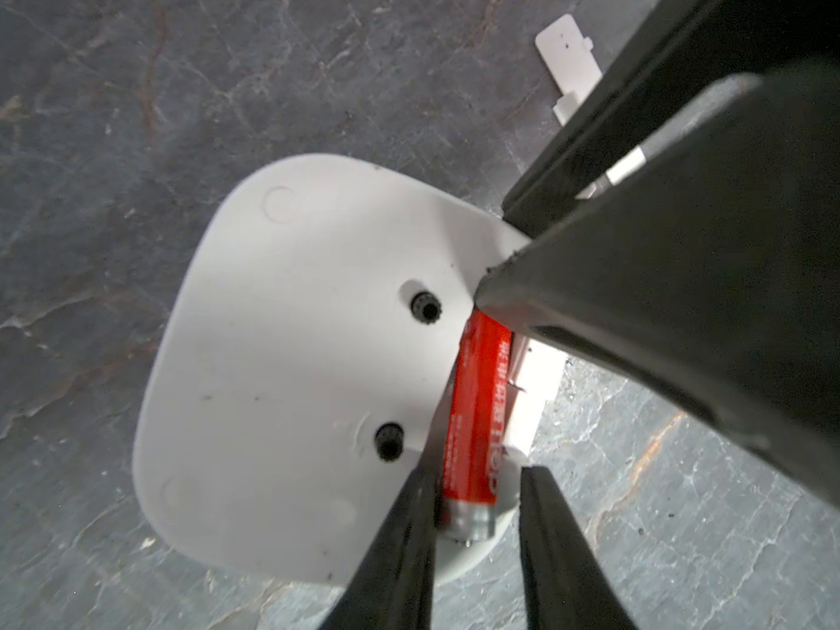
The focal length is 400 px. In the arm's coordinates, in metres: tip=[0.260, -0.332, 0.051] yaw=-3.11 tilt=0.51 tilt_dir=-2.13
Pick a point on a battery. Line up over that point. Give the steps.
Battery: pixel (471, 459)
Where the gripper would land: (466, 493)
Gap right in the picture ≈ -0.001 m
Gap up in the picture ≈ 0.011 m
Picture right, in the arm's axes = (cos(yaw), sin(yaw)) = (cos(-3.11), sin(-3.11)) = (-1.000, -0.032)
Picture up, in the arm's axes = (-sin(yaw), cos(yaw)) = (0.032, -1.000)
Move = gap right × picture right + gap up × picture up = -0.001 × (-1.000, -0.032) + 0.011 × (0.032, -1.000) = (0.001, -0.011) m
New position = tip + move = (0.260, -0.332) + (0.001, -0.011) = (0.261, -0.343) m
Distance to move = √(0.001² + (-0.011)²) = 0.011 m
Lined up already (within 0.02 m)? 0.011 < 0.02, so yes
